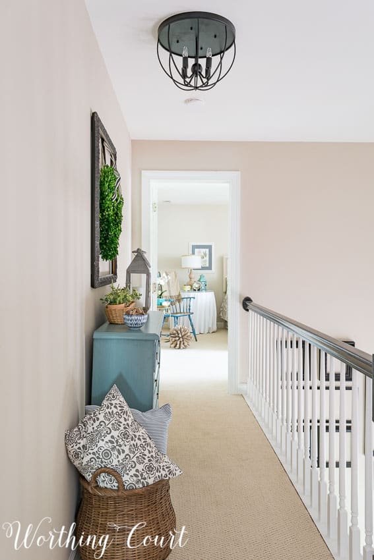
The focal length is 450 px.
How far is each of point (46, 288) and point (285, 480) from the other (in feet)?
6.21

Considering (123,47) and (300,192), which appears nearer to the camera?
(123,47)

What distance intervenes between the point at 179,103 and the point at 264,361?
2.06m

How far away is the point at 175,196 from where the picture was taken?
7.62m

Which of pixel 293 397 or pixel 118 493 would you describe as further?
pixel 293 397

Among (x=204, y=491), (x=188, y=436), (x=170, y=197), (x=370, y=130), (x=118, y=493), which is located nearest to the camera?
(x=118, y=493)

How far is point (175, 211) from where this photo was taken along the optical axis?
8.77 metres

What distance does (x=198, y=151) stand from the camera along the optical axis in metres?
4.31

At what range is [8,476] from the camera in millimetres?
1083

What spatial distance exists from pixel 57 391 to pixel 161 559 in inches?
31.6

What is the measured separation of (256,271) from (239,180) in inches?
35.1

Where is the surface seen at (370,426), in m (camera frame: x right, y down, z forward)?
(0.63, 0.51, 1.54)

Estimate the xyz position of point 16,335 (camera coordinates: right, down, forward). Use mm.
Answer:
(-435, 140, 1140)

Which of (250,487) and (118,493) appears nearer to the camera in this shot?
(118,493)

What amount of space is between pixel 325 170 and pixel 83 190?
116 inches

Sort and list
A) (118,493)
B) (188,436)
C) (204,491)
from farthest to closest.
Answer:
(188,436) > (204,491) > (118,493)

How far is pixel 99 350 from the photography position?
2.15 meters

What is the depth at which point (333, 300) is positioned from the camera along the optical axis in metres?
4.31

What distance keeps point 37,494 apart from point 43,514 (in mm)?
114

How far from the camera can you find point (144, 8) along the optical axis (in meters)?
2.14

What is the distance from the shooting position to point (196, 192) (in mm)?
7188

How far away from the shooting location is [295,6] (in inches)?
83.1

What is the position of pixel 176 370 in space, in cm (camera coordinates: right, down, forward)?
(-12, 105, 519)
